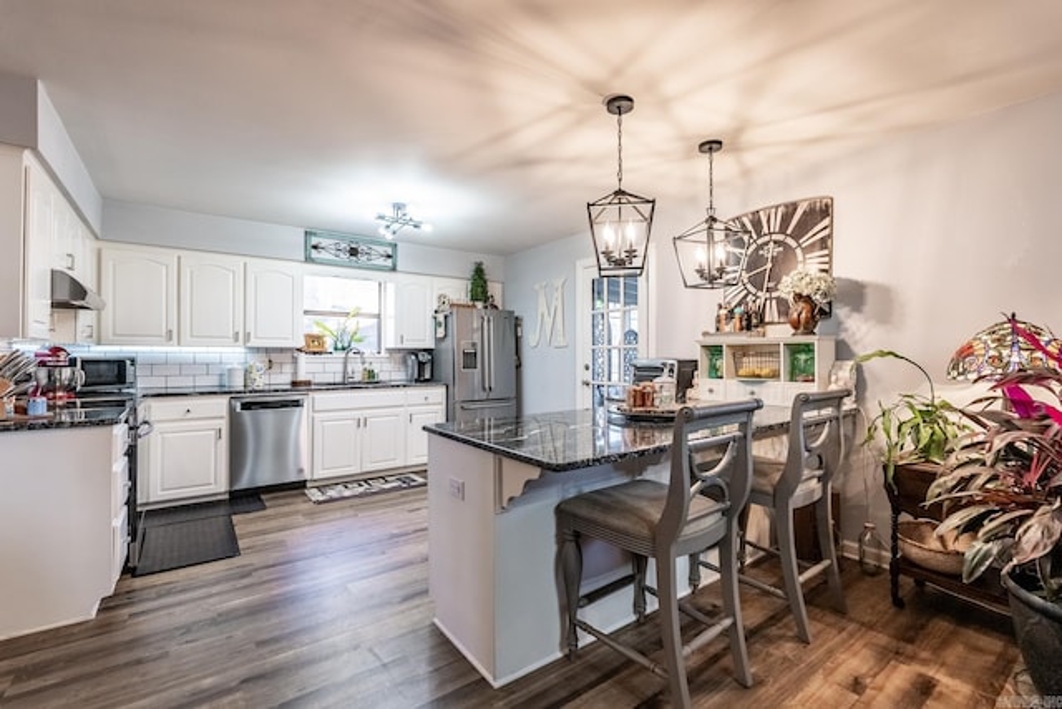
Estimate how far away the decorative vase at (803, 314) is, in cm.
295.9
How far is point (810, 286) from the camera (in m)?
2.910
